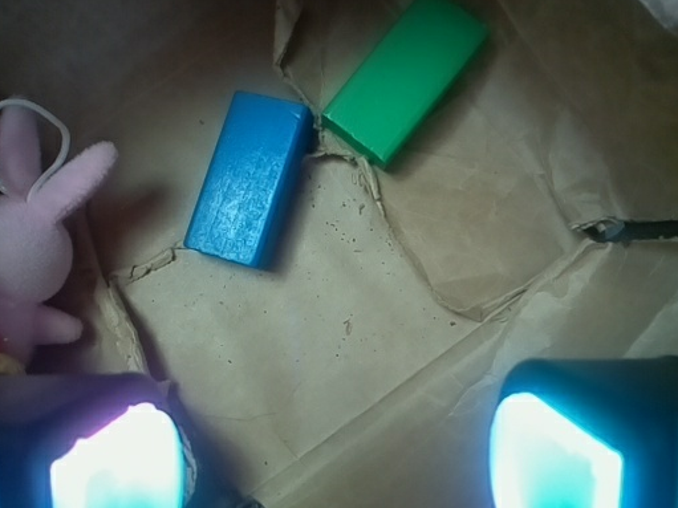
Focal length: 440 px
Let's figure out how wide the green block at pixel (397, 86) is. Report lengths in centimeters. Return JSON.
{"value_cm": 3.0}

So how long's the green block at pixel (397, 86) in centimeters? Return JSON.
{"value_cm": 6.5}

